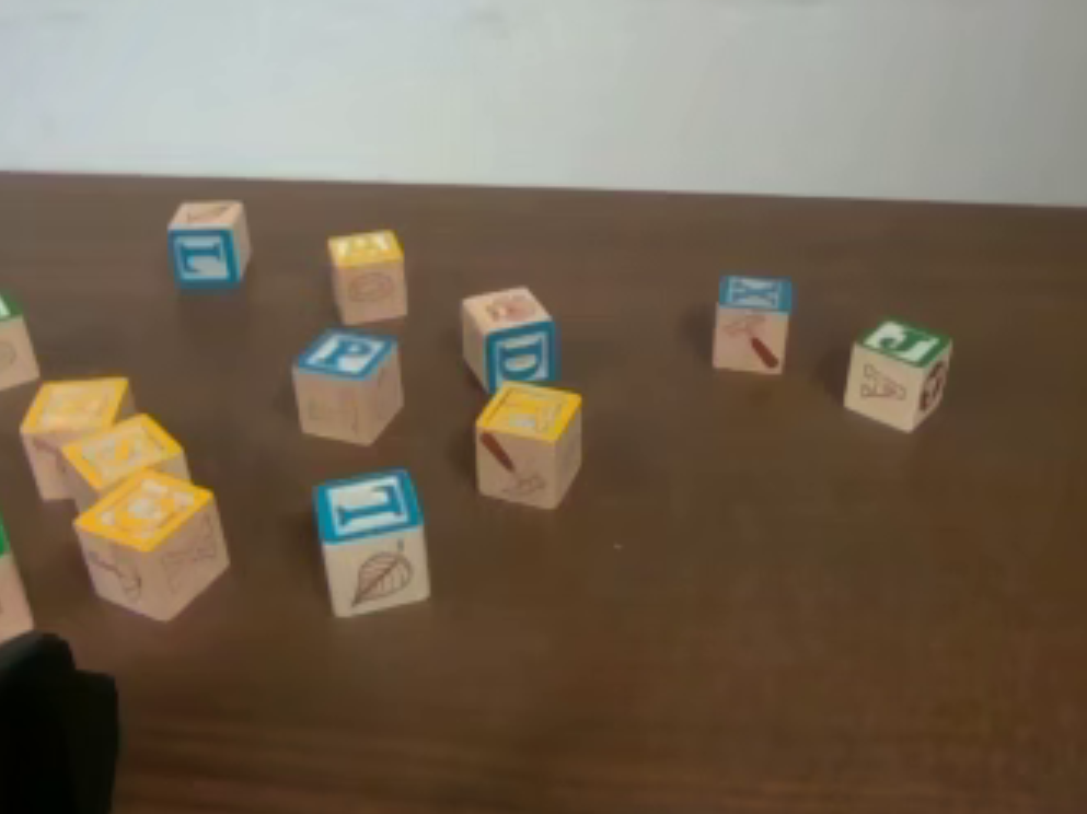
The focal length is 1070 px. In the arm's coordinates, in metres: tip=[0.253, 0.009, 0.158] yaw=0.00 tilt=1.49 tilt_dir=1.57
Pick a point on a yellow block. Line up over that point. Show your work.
Yellow block: pixel (530, 411)
Spot straight below the gripper: below the image
Offset right in the image ~ -0.027 m
Offset up in the image ~ 0.245 m
Image right, in the arm's axes = (cos(yaw), sin(yaw)) = (cos(0.00), sin(0.00)) = (1.000, 0.000)
Image up, in the arm's axes = (-sin(yaw), cos(yaw)) = (0.000, 1.000)
Move = offset right * image right + offset up * image up = -0.027 * (1.000, 0.000) + 0.245 * (0.000, 1.000) = (-0.027, 0.245) m
Target = tip + move = (0.253, 0.009) + (-0.027, 0.245) = (0.226, 0.254) m
Distance to move = sqrt((-0.027)**2 + 0.245**2) = 0.246 m
Lined up before the move (within 0.02 m)? 0.246 >= 0.02, so no
